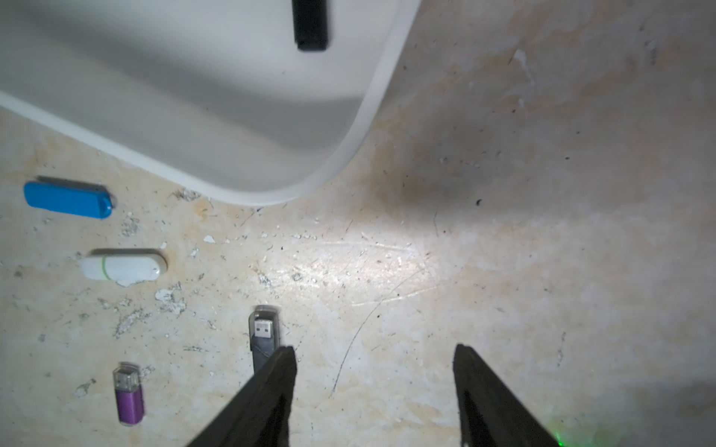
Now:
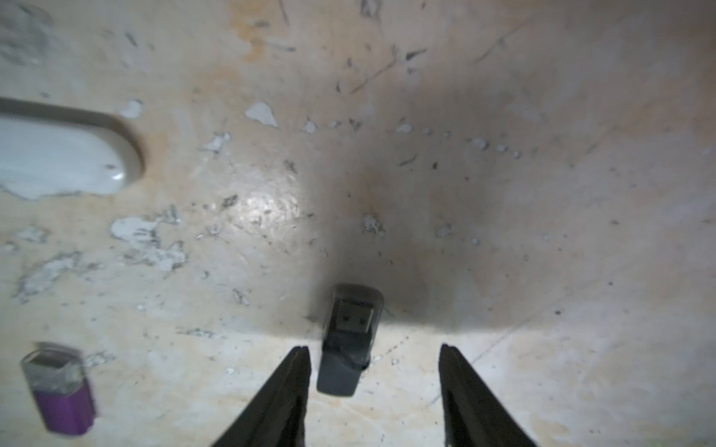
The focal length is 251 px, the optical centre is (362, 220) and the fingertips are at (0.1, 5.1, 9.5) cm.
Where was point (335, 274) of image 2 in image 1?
[253, 306]
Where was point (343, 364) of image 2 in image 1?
[262, 358]
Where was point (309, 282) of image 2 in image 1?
[241, 313]
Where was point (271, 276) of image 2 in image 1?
[224, 311]
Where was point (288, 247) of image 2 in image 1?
[229, 295]
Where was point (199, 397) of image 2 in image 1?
[197, 395]
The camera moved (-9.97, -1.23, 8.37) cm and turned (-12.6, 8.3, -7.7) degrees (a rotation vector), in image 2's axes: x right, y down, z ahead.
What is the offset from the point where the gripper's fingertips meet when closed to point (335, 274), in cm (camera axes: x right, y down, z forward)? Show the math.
In image 1: (253, 306)
Lens distortion: small
Corrected for the turn = (253, 306) rotated by (12.6, -8.3, 7.7) degrees = (205, 234)
Shift in x = 205 − 335 = -130 px
Pixels from centre = 205 − 362 = -157 px
Depth = (focal length × move right − pixels from centre × move ahead) / shift = (251 × (-9.97) − (-157) × 8.37) / (-130) = (-2502.47 − (-1314.09)) / (-130) = -1188.38 / (-130) = 9.1 cm
Right of the camera ≈ -1.0 cm
Down from the camera ≈ 1.8 cm
From the fingertips = (right, down, depth) − fingertips = (-1.0, 1.8, 9.1) − (0.1, 5.1, 9.5) = (-1.1, -3.3, -0.4) cm
Between the fingers? no
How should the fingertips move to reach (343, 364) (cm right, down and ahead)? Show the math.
In image 1: (262, 358)
Lens distortion: small
Corrected for the turn = (262, 358) rotated by (12.6, -8.3, 7.7) degrees = (214, 284)
Shift in x = 214 − 343 = -129 px
Pixels from centre = 214 − 362 = -148 px
Depth = (focal length × move right − pixels from centre × move ahead) / shift = (251 × (-9.97) − (-148) × 8.37) / (-129) = (-2502.47 − (-1238.76)) / (-129) = -1263.71 / (-129) = 9.8 cm
Right of the camera ≈ -0.7 cm
Down from the camera ≈ 5.2 cm
From the fingertips = (right, down, depth) − fingertips = (-0.7, 5.2, 9.8) − (0.1, 5.1, 9.5) = (-0.8, 0.1, 0.3) cm
Between the fingers? yes
